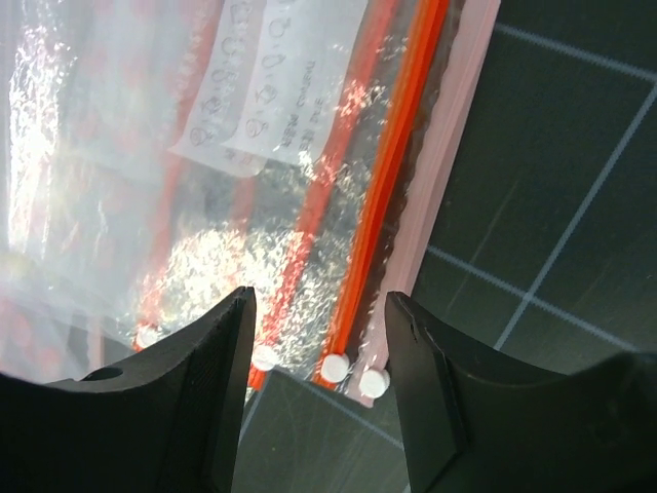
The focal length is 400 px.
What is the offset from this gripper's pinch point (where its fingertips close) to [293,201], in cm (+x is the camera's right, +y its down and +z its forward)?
(-1.7, -4.4, 7.5)

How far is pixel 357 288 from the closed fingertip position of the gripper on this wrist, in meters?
0.069

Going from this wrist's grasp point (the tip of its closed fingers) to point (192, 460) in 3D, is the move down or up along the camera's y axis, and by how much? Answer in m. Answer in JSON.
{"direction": "down", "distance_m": 0.024}

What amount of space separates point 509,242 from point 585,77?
79mm

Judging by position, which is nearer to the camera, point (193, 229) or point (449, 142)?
point (449, 142)

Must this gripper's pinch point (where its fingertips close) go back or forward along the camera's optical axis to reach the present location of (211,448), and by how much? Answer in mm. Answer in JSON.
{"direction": "back", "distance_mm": 57}

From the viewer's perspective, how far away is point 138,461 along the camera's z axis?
61 millimetres

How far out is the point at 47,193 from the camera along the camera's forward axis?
0.282 metres

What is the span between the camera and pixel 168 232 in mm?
252

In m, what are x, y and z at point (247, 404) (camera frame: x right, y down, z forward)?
(-0.053, 0.100, 0.259)

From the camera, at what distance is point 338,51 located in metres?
0.204

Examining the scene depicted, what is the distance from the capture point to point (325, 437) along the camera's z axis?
0.243 meters

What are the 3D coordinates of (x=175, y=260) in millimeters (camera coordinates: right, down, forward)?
(-97, 7, 254)

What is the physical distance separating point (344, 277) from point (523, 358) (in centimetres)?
9.9

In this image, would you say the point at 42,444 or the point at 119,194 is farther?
the point at 119,194

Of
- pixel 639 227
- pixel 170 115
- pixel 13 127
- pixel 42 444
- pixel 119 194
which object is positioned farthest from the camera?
pixel 13 127

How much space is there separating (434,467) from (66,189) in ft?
0.956

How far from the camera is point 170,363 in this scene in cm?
8.1

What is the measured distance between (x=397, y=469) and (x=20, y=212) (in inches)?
12.37

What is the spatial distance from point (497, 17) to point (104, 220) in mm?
258

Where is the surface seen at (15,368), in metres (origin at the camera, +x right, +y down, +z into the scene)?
(-0.253, 0.096, 0.321)

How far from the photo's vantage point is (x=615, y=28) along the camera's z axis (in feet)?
0.558

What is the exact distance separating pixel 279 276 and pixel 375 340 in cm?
6.5

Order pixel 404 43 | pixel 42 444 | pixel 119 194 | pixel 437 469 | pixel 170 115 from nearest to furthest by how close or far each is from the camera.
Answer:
pixel 42 444, pixel 437 469, pixel 404 43, pixel 170 115, pixel 119 194

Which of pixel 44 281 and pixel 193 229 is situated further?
pixel 44 281

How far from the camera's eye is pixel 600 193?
0.179m

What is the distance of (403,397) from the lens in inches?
4.63
